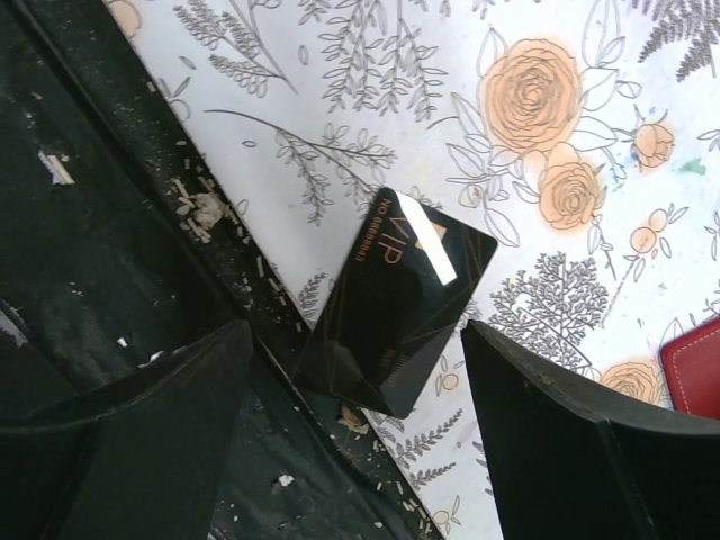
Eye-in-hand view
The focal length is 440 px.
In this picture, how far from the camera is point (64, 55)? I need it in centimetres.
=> 13.8 cm
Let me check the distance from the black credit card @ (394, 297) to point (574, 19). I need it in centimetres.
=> 12.0 cm
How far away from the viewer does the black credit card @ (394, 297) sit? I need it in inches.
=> 6.8 in
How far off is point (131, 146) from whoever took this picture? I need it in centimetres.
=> 14.6 cm
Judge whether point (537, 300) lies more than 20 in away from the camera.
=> no
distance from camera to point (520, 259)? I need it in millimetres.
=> 178 mm
